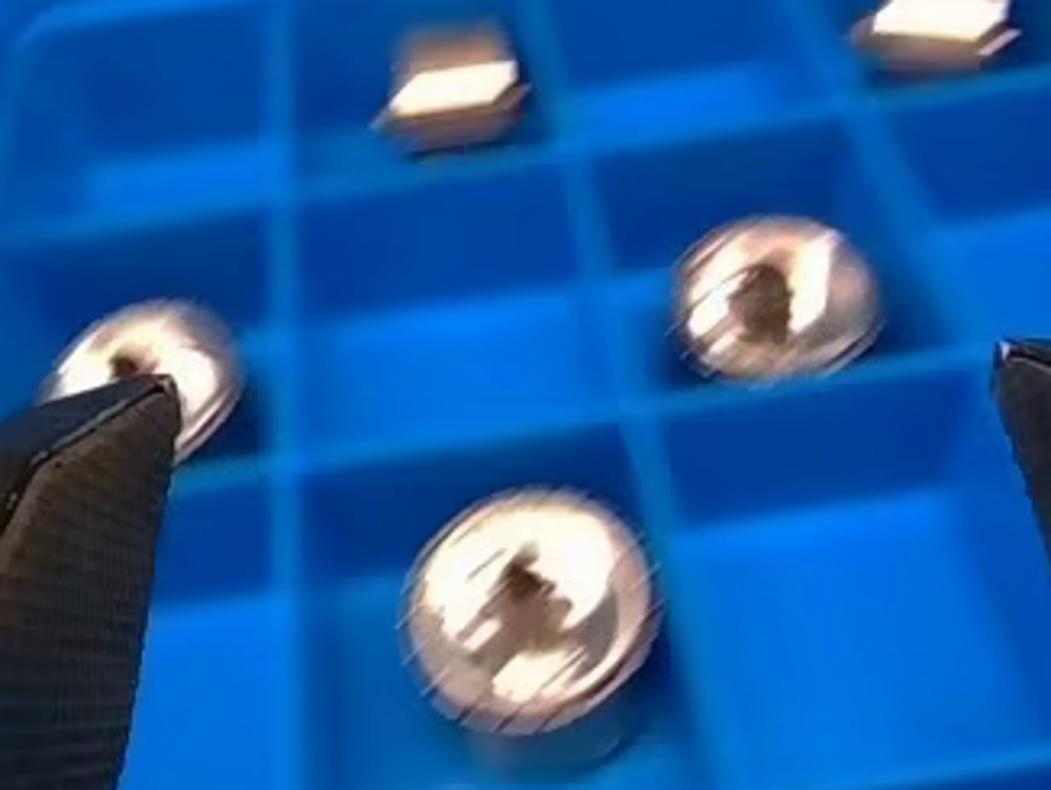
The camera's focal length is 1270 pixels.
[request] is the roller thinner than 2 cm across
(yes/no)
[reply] No
